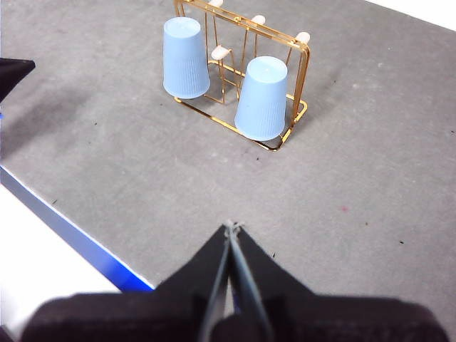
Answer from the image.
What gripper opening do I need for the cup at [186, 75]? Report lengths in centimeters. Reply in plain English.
The breadth of the cup at [186, 75] is about 6.3 centimeters.
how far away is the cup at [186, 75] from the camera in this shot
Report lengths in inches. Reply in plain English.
From the viewpoint of this photo, the cup at [186, 75] is 19.4 inches away.
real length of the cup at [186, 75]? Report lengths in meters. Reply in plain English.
A ruler laid along the cup at [186, 75] would read about 0.120 meters.
